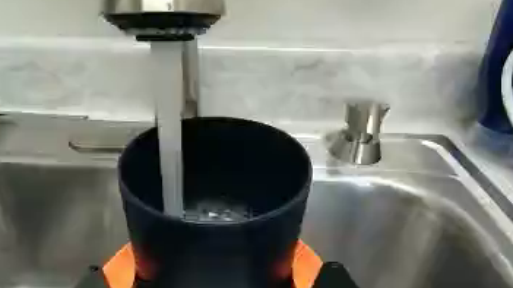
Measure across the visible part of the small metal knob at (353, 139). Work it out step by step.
Physical span ≈ 6.5 cm
Opposite edges: (350, 163), (360, 99)
Span in the image = √((360 - 350)² + (163 - 99)²) = 65 px
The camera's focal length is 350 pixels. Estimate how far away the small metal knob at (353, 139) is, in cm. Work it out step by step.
Depth = focal length × physical span / span in the image = 350 × 6.5 / 65 = 35.0 cm
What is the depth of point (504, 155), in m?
0.373
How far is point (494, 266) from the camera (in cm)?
26.2
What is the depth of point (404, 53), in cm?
40.1
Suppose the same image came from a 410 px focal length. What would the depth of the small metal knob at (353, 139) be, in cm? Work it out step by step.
Depth = focal length × physical span / span in the image = 410 × 6.5 / 65 = 41.0 cm
